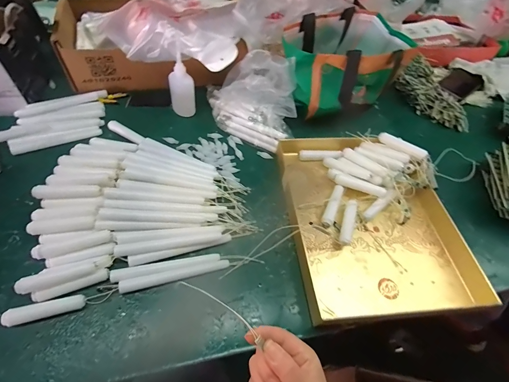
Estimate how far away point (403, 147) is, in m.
0.516
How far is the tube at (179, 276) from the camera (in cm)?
40.6
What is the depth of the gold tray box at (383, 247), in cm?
47.7
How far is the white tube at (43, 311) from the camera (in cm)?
36.3
